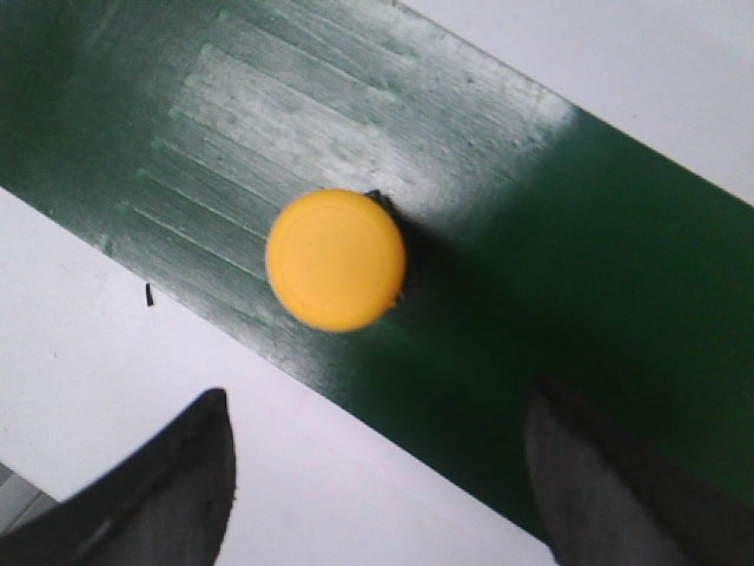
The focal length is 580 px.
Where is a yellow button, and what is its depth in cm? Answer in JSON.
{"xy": [336, 252], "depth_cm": 15.1}
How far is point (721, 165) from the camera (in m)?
0.257
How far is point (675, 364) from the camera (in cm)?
21.4
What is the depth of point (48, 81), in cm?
23.5
